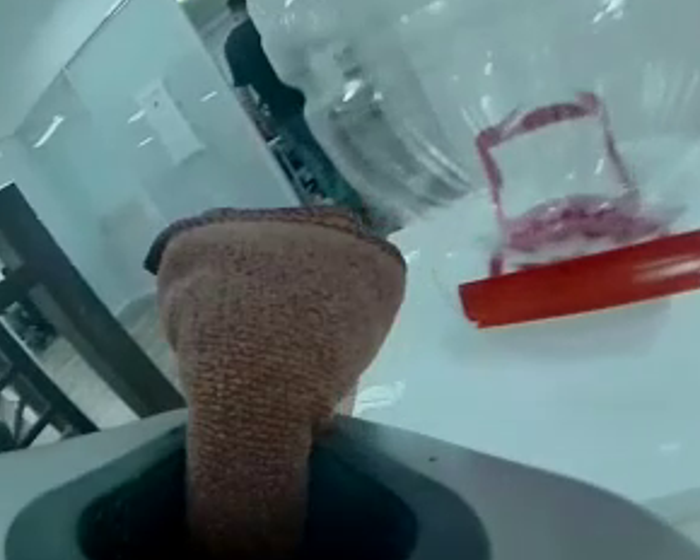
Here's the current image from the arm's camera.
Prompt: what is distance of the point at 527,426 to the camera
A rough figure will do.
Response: 157 mm.

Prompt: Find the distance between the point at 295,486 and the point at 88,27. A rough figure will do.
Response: 3426 mm.

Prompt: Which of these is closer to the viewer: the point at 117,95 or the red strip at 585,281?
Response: The red strip at 585,281.

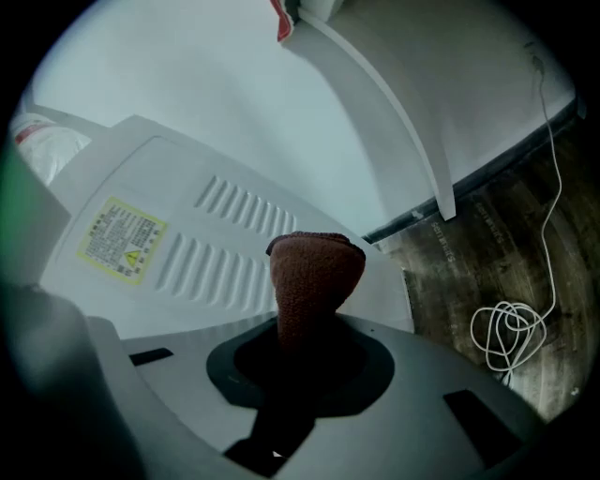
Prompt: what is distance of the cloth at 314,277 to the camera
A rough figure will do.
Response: 86 mm.

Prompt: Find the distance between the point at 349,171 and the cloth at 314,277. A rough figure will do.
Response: 381 mm.

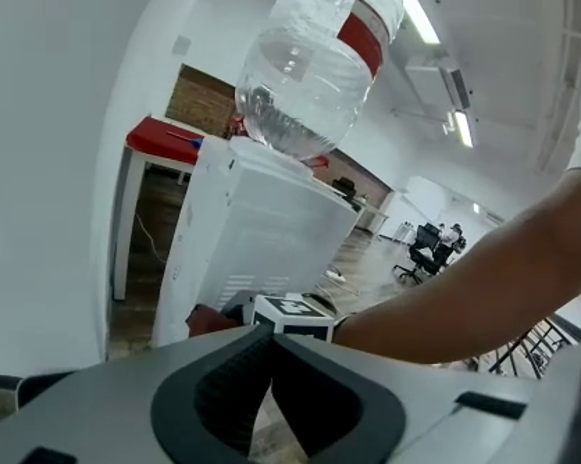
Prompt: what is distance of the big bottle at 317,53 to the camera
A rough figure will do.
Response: 262 mm.

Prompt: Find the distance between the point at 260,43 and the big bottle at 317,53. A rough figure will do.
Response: 101 mm.

